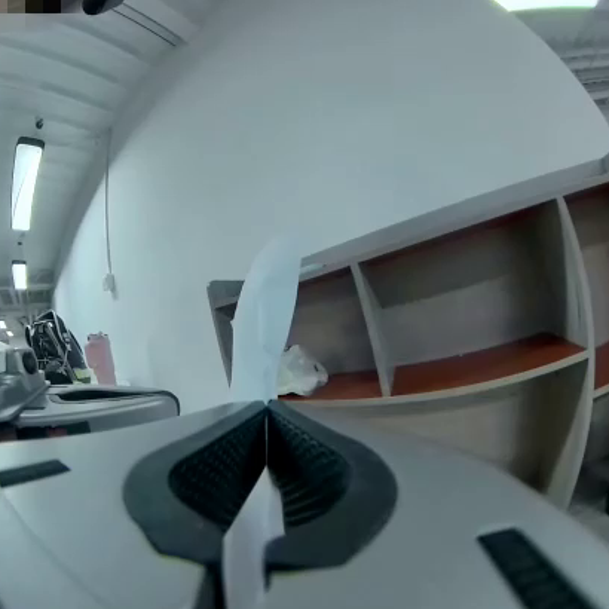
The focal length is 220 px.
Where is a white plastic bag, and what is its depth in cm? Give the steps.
Pixel: (302, 375)
Edge pixels: (301, 394), (304, 351)
Span in pixels = √((304 − 301)² + (394 − 351)²) = 43 px
True span ≈ 7.8 cm
Depth = focal length × true span / span in pixels = 220 × 7.8 / 43 = 39.9 cm
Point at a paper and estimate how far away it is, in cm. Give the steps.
Pixel: (256, 306)
Edge pixels: (236, 313), (290, 324)
Span in pixels = √((290 − 236)² + (324 − 313)²) = 55 px
True span ≈ 3.3 cm
Depth = focal length × true span / span in pixels = 220 × 3.3 / 55 = 13.2 cm
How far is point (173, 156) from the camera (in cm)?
78.5
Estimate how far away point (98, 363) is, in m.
0.757
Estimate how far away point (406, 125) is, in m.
0.360
